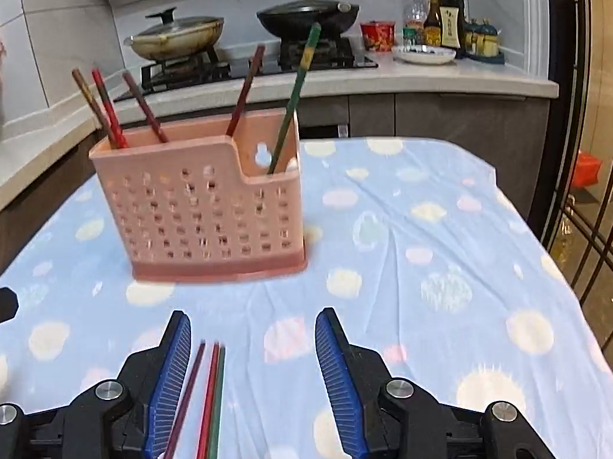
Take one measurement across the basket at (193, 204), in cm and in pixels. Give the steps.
True span ~ 15.9 cm
Edge pixels: (190, 119), (209, 282)
Apparent span = sqrt((209 - 190)**2 + (282 - 119)**2) = 164 px
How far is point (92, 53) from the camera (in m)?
1.10
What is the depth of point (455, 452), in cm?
6.3
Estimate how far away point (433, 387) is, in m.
0.22
